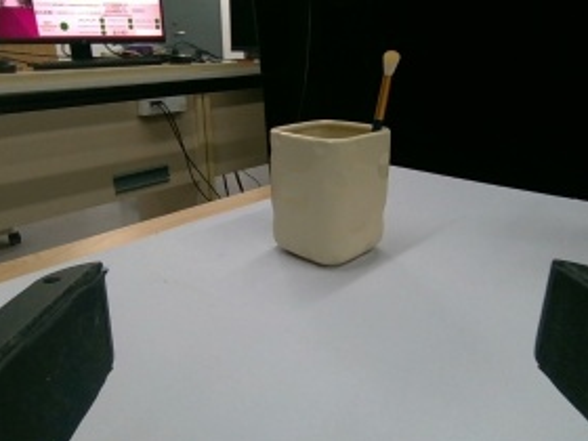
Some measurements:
Side to side, the width of the cup seen at column 330, row 154 is about 10 cm.
Between the monitor seen at column 78, row 24 and the cup seen at column 330, row 154, the lens is nearest to the cup.
